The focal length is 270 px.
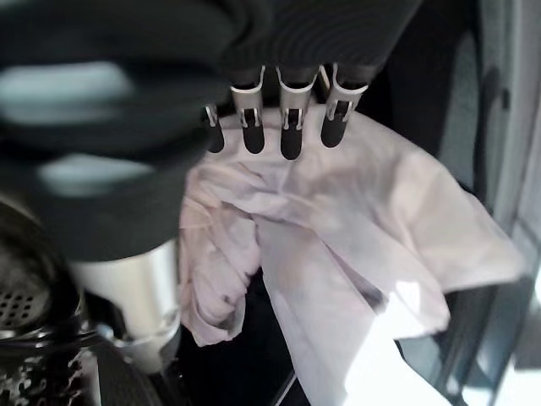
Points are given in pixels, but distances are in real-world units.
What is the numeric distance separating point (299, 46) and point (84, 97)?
4.4 centimetres

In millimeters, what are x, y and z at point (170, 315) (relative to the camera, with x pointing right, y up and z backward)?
(-27, -31, -83)

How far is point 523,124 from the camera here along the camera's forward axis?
0.128 m

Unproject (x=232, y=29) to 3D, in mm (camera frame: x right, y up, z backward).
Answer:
(-5, 35, -50)

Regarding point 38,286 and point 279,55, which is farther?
point 38,286

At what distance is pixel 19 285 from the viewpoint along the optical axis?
383 mm

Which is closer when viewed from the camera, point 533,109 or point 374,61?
point 374,61

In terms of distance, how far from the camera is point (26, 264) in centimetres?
38.9

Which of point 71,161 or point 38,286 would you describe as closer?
point 71,161

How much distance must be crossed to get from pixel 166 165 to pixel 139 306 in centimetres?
4.2

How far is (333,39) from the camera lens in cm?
5.8

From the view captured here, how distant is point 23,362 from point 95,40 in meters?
0.461

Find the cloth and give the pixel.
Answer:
(339, 228)

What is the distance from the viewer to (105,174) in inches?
1.91

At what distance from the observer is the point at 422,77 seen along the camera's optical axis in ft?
0.521

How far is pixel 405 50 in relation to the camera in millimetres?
161

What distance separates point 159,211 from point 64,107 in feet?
0.084

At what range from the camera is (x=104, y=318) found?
0.075 meters
